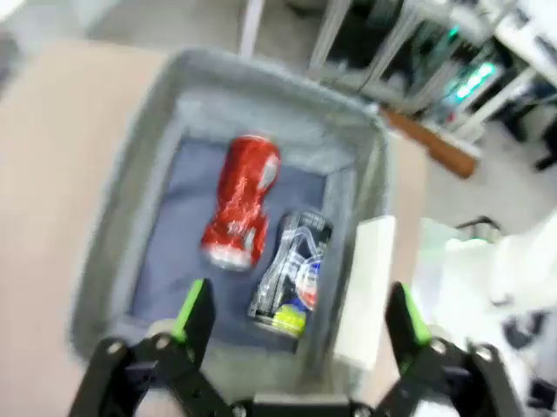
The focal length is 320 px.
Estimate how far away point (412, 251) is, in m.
0.357
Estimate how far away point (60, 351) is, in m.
0.240
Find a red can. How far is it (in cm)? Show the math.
Pixel: (242, 202)
Opposite edges: (225, 268), (263, 138)
Apparent size = √((263 - 225)² + (268 - 138)²) = 135 px
True size ≈ 12.6 cm
Depth = focal length · true size / apparent size = 320 · 12.6 / 135 = 29.9 cm
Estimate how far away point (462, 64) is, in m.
1.130
